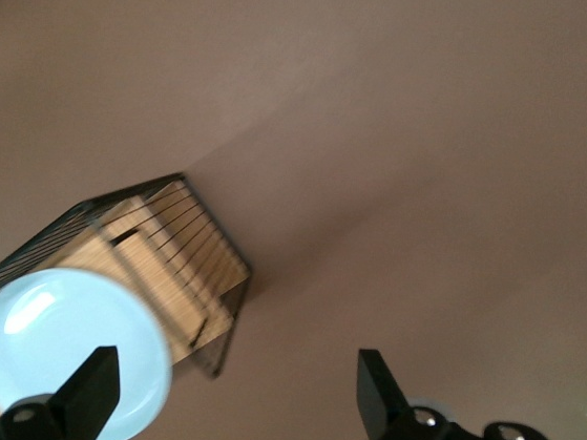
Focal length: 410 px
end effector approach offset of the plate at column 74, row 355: 21 centimetres
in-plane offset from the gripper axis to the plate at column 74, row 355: left: 17 centimetres, down: 10 centimetres
